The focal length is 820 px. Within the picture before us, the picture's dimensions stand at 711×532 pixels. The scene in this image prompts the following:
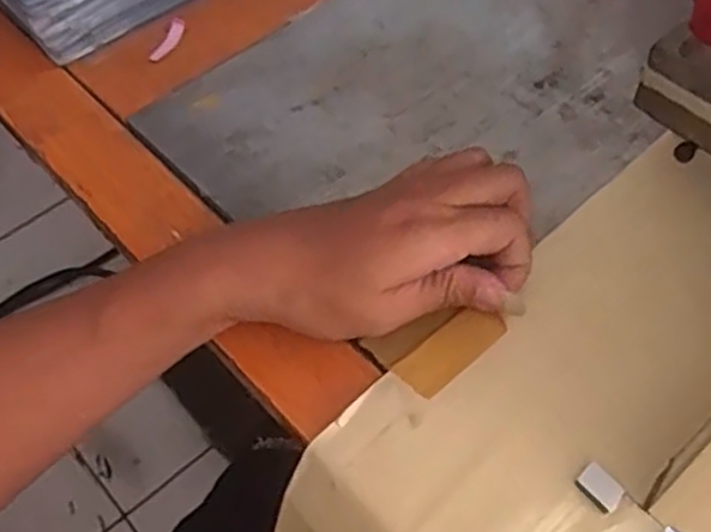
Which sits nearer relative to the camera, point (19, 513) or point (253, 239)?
point (253, 239)

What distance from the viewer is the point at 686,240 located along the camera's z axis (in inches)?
16.72

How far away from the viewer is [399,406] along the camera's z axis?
1.260ft

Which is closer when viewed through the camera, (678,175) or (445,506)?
(445,506)

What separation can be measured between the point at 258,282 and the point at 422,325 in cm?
8.6

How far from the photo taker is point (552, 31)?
1.772ft

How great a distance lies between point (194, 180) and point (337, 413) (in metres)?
0.17

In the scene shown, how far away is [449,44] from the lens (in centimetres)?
54.0

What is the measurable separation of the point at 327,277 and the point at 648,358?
15.7 cm

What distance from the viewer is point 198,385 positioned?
49.76 inches

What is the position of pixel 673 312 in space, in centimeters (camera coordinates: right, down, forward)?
(15.8, 2.3, 40.2)

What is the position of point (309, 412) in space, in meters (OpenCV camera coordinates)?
(-0.021, 0.069, 0.388)

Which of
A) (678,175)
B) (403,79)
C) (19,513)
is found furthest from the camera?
(19,513)

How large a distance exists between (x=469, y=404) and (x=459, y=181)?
4.22 inches

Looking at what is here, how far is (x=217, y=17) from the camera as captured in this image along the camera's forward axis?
0.57 m

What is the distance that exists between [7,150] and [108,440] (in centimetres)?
75.9

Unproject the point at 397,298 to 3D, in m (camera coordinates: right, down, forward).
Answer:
(0.020, 0.015, 0.384)

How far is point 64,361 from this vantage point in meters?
0.39

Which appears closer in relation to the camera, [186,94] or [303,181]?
[303,181]

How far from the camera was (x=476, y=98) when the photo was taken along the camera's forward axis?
20.02 inches

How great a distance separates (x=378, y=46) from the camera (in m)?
0.54

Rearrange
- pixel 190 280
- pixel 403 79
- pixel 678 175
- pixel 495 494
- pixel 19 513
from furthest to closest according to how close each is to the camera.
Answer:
pixel 19 513 → pixel 403 79 → pixel 678 175 → pixel 190 280 → pixel 495 494

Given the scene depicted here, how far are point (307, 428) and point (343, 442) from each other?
18mm
